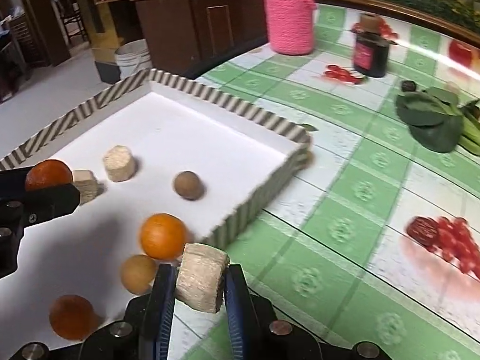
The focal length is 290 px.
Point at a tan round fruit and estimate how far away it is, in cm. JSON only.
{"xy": [137, 270], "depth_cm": 17.9}
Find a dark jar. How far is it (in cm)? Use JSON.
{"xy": [370, 49], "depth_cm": 32.1}
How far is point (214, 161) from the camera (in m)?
0.264
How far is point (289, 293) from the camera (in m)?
0.178
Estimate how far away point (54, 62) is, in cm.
312.2
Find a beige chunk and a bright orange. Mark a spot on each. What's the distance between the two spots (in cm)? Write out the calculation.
Beige chunk: at (204, 264), depth ≈ 10.9 cm
Bright orange: at (164, 234), depth ≈ 18.8 cm
Offset in the image plane ≈ 2.4 cm
Depth offset = 18.8 − 10.9 = 7.9 cm
Total distance = √(offset in the image plane² + depth offset²) = √(2.4² + 7.9²) = 8.3 cm
